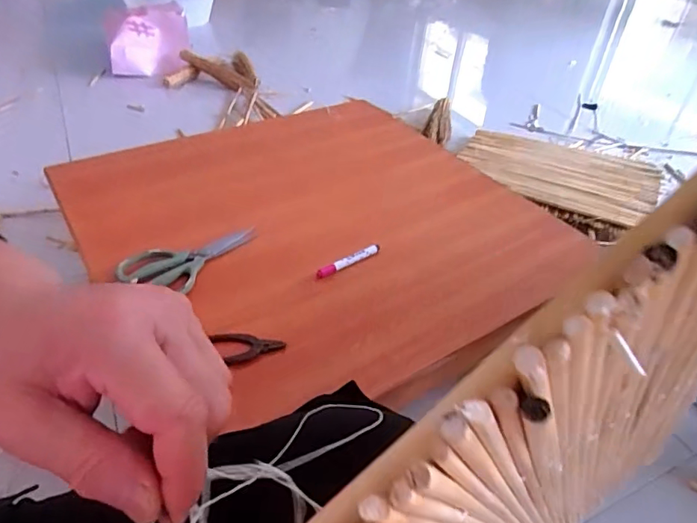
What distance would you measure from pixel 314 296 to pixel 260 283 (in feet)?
0.260

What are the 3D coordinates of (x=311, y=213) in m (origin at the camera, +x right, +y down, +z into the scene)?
(-0.061, -0.079, 0.844)

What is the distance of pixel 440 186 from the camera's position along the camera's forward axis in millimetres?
892

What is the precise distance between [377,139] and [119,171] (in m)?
0.497

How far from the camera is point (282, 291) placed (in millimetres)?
692

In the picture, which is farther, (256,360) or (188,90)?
(188,90)

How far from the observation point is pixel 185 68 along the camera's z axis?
1.926 metres

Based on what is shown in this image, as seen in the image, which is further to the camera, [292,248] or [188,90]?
[188,90]

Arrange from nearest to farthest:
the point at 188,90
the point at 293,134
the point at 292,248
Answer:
the point at 292,248, the point at 293,134, the point at 188,90

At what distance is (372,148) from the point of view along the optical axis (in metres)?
1.030

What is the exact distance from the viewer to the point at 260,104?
181.0 cm

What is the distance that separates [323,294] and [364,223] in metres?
0.164

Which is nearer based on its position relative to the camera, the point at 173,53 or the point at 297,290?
the point at 297,290

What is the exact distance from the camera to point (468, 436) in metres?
0.114

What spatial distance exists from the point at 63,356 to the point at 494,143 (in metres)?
1.477

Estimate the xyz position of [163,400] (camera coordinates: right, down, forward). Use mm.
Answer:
(-59, 44, 164)

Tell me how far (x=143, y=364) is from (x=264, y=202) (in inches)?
28.60

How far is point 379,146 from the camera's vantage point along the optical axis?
1.034m

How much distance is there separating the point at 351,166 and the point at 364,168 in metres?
0.026

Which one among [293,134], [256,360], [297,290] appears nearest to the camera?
[256,360]

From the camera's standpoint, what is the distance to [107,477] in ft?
0.556

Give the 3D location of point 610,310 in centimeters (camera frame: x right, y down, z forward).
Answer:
(5.8, 1.1, 11.3)

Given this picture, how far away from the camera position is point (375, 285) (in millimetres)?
711
